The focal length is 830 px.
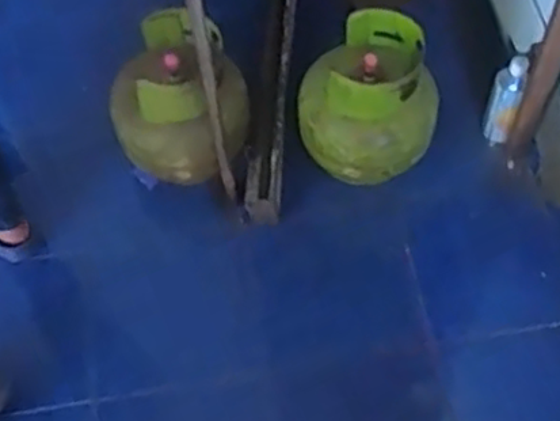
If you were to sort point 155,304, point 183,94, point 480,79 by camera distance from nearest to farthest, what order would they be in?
point 183,94
point 155,304
point 480,79

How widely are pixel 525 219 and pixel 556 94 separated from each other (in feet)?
0.806

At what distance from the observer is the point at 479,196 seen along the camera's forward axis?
5.298 feet

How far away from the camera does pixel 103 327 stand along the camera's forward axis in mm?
1508

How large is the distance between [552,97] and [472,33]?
443mm

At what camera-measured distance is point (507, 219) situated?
5.150 feet

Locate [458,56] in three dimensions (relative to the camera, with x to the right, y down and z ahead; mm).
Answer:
(396, -340, 1851)

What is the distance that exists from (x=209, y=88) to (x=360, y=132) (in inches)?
11.43

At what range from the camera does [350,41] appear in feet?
4.746

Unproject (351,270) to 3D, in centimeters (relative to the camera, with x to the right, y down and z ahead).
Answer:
(12.8, 10.8, 148.6)

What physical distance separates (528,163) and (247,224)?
1.745 feet

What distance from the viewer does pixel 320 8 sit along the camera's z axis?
1902 millimetres

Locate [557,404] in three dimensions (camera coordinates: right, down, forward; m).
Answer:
(0.475, 0.330, 1.415)

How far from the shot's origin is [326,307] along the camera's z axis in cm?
146.9

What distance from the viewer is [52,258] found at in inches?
61.99

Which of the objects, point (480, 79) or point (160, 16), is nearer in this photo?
point (160, 16)

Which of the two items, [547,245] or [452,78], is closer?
[547,245]

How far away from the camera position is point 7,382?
1441 mm

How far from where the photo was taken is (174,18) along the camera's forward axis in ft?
4.743

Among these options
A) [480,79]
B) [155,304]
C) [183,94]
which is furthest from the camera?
[480,79]

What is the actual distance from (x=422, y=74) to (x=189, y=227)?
0.526 m

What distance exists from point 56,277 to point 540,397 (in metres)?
0.900
